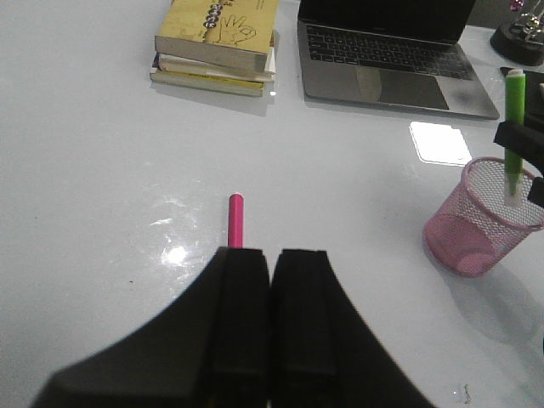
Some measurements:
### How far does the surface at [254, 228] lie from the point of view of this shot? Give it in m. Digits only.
0.443

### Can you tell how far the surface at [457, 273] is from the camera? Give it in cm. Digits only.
44.7

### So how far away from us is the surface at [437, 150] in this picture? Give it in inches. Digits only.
22.7

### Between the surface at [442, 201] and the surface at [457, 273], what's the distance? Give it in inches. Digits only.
4.0

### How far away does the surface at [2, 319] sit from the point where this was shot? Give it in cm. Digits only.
34.3

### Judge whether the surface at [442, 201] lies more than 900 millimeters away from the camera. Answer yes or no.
no

